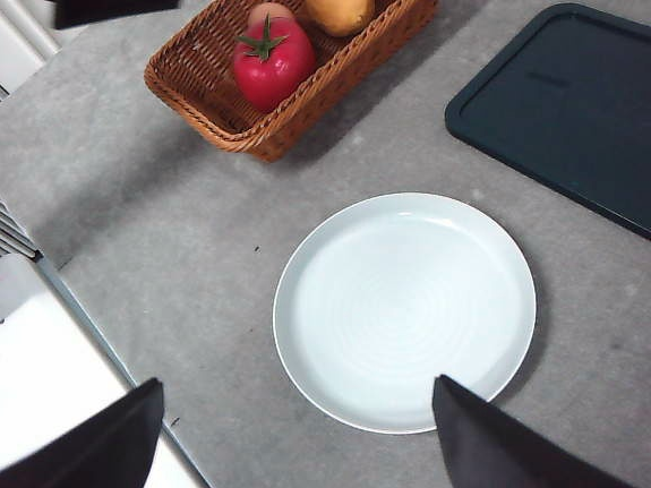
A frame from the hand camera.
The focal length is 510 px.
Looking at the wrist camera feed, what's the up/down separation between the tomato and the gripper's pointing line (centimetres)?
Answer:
up: 8 cm
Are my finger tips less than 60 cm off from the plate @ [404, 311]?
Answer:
yes
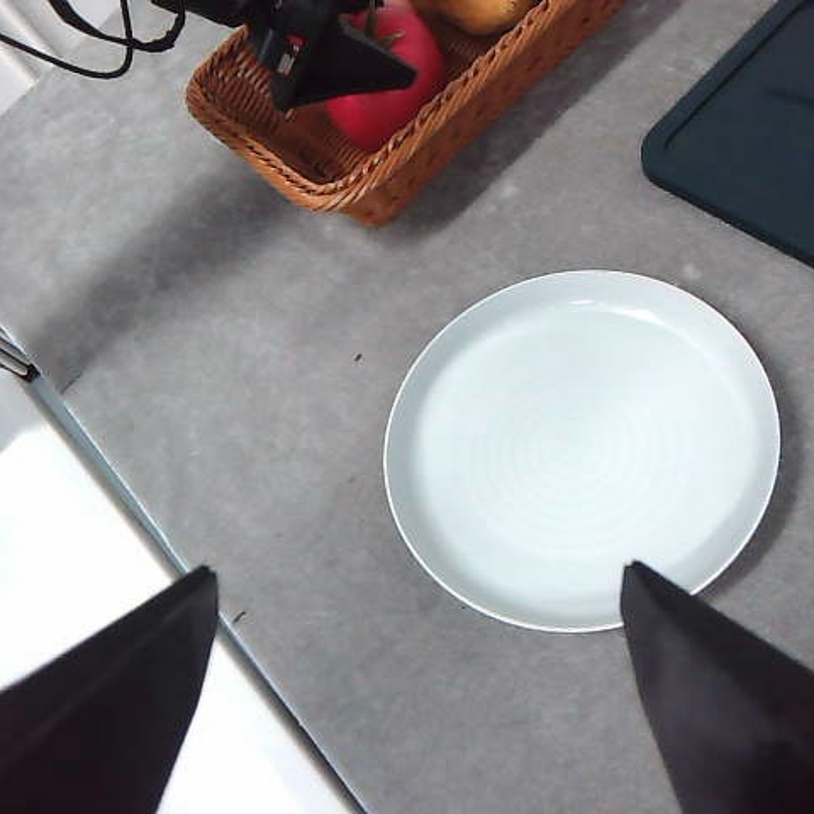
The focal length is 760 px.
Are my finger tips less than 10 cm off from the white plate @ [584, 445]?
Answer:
no
